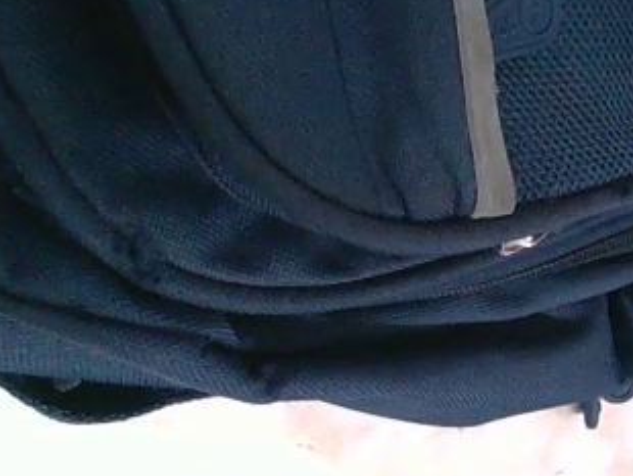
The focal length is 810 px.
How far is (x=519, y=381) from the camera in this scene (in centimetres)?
18.1

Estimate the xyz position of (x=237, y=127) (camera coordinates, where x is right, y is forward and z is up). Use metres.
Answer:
(-0.010, 0.110, 0.015)

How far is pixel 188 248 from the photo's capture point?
11.9 centimetres

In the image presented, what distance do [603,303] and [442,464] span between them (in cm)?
7.1

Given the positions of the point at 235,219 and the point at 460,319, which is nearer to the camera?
the point at 235,219

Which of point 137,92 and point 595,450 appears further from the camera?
point 595,450

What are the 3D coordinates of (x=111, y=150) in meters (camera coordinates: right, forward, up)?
(-0.027, 0.112, 0.012)

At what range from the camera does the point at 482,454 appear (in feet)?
0.787

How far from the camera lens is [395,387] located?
16.0cm

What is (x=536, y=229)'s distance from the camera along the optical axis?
14.6cm

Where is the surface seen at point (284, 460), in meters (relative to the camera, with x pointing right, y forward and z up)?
(-0.008, 0.203, -0.056)

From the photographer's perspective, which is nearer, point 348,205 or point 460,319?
point 348,205

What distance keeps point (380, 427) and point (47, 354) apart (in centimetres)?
10.9

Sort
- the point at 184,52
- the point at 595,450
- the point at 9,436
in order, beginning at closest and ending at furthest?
the point at 184,52
the point at 9,436
the point at 595,450

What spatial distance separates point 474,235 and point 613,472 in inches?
7.21

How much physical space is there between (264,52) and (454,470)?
0.539ft

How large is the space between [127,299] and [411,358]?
64 millimetres

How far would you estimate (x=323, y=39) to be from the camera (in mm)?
113

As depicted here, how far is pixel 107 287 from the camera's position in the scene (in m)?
0.122

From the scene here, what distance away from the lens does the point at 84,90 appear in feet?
0.355

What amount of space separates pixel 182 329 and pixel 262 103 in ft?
0.136

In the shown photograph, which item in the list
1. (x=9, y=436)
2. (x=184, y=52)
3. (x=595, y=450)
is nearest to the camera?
(x=184, y=52)

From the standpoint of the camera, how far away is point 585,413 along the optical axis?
0.257 metres
